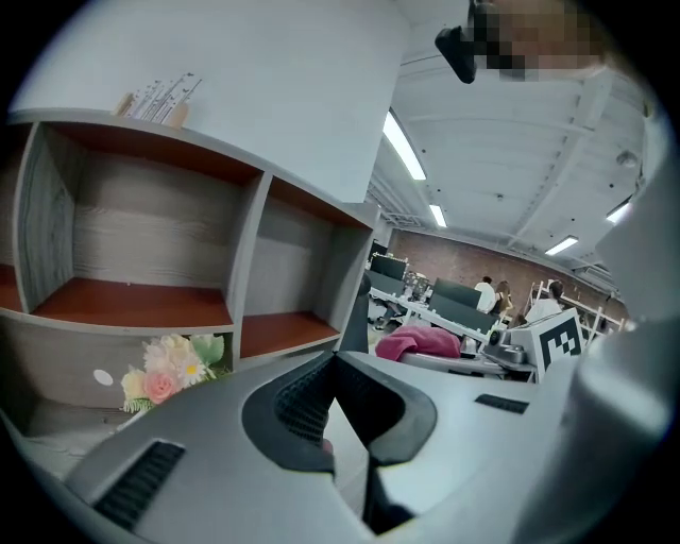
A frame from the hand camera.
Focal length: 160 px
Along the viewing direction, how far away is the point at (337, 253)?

42.9 centimetres

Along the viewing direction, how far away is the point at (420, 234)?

481.8 centimetres

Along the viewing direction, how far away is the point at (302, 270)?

41.7 centimetres

